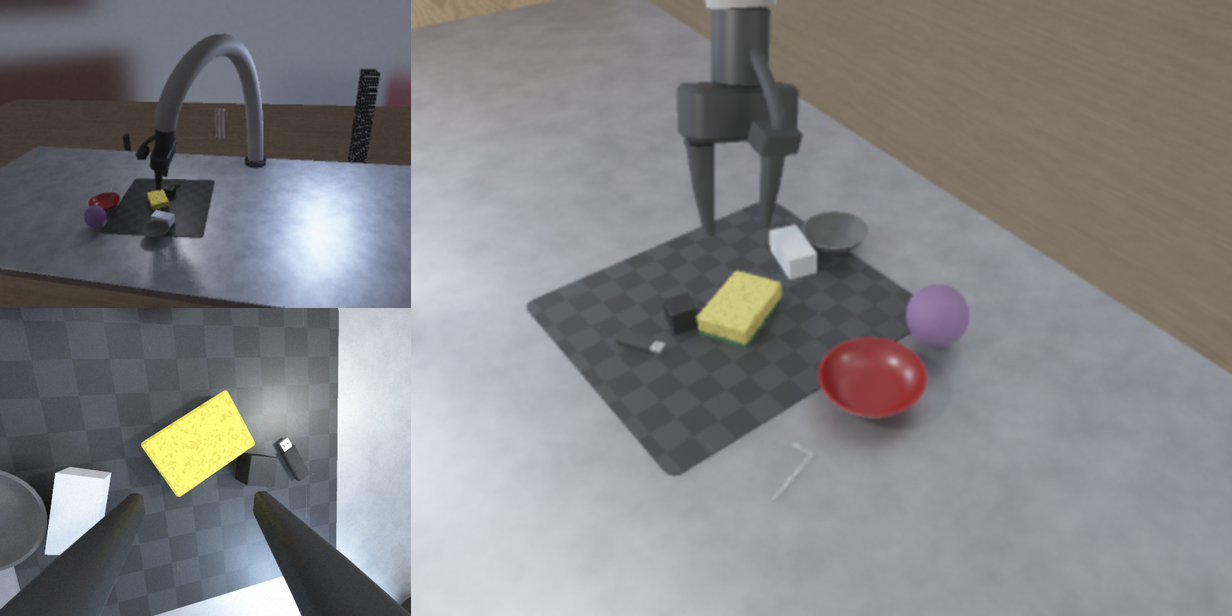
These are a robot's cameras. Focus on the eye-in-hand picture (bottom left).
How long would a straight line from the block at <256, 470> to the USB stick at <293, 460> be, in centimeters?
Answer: 6.1
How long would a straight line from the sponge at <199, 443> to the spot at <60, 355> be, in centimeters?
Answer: 13.7
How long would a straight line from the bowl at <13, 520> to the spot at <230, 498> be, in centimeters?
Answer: 19.8
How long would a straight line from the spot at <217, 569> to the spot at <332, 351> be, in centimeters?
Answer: 28.5
